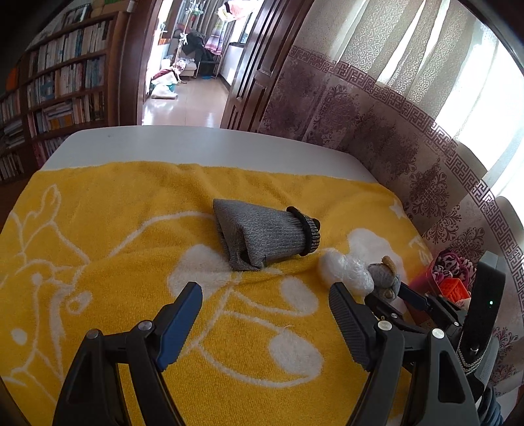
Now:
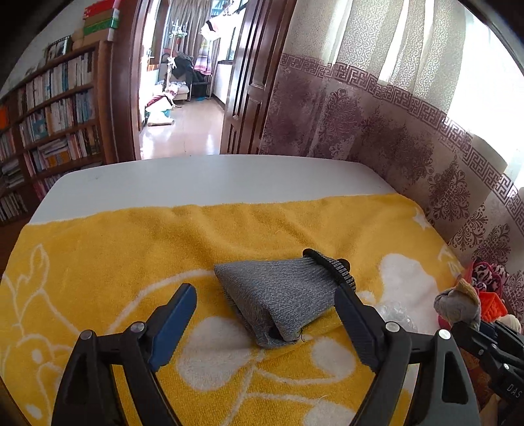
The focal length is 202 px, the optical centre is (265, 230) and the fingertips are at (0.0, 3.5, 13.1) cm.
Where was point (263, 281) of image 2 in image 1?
[246, 212]
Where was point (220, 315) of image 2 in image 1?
[209, 246]
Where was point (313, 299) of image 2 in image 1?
[281, 236]
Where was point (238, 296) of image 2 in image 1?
[224, 219]
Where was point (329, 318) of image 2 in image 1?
[299, 260]
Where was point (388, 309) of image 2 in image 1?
[347, 258]
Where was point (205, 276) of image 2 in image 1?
[201, 216]
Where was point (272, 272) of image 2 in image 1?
[255, 209]
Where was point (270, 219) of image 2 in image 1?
[258, 182]
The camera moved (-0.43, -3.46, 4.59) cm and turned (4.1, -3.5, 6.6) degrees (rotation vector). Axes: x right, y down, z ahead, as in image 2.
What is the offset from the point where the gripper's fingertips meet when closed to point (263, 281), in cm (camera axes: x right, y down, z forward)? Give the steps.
Same point in image 1: (246, 212)
Lens distortion: small
Without the rotation = (246, 212) rotated by (-4.1, 3.5, -6.6) degrees = (257, 228)
Parallax in y = 228 - 281 = -53 px
Pixels from centre = 228 - 230 = -2 px
Depth = (focal length * move down - pixels from centre * move ahead) / parallax = (202 * (-3.46) - (-2) * 4.59) / (-53) = (-698.92 - (-9.18)) / (-53) = -689.74 / (-53) = 13.0 cm
Right of the camera = (x - centre x) * depth / focal length = (263 - 265) * 13.0 / 202 = -0.1 cm
Down from the camera = (y - centre y) * depth / focal length = (281 - 230) * 13.0 / 202 = 3.3 cm
Offset = (right, down, depth) - fingertips = (-0.1, 3.3, 13.0) - (0.0, 3.5, 13.1) = (-0.1, -0.2, -0.1) cm
Between the fingers? yes
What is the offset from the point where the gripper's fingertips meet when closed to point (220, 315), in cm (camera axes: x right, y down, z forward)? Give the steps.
Same point in image 1: (209, 246)
Lens distortion: too large to triangulate
Estimated depth ≈ 15.0 cm
Right of the camera ≈ -3.6 cm
Down from the camera ≈ 6.9 cm
Offset = (right, down, depth) - fingertips = (-3.6, 6.9, 15.0) - (0.0, 3.5, 13.1) = (-3.6, 3.4, 1.9) cm
Between the fingers? no
